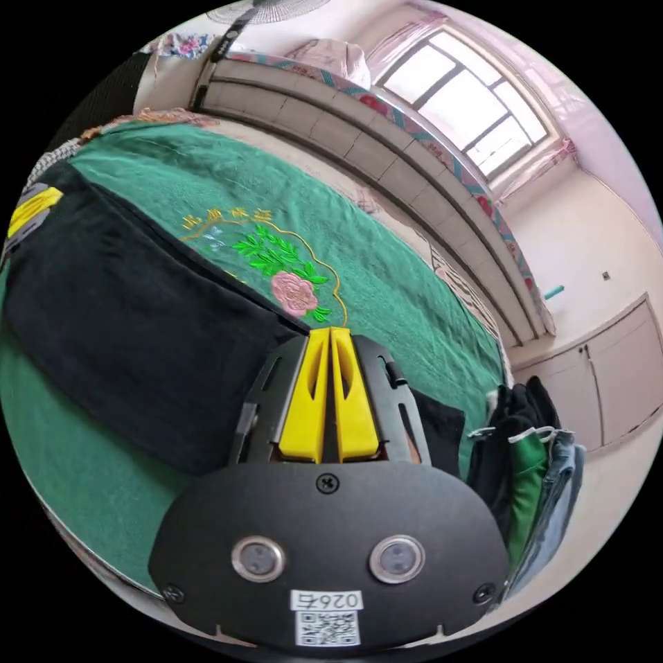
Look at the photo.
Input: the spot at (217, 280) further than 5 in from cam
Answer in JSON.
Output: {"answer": true}
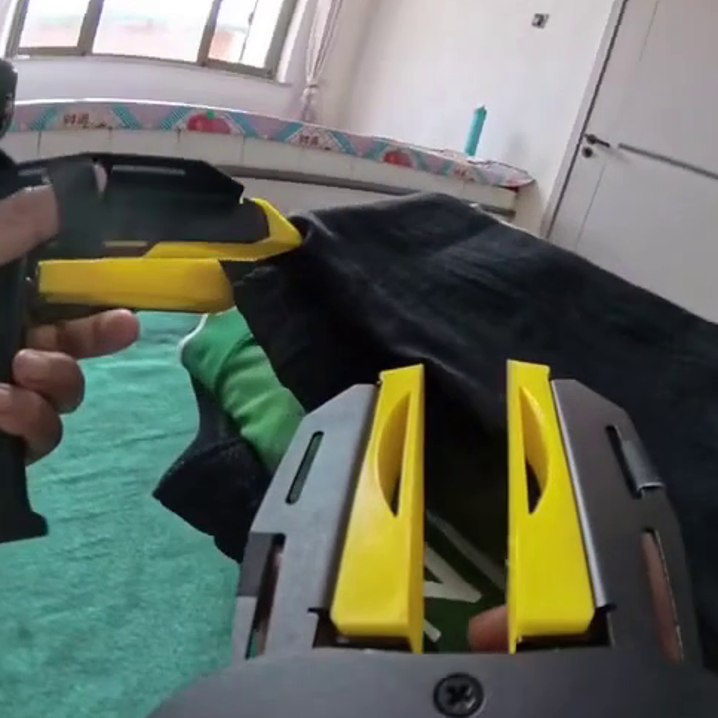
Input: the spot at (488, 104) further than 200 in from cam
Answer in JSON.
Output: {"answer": false}
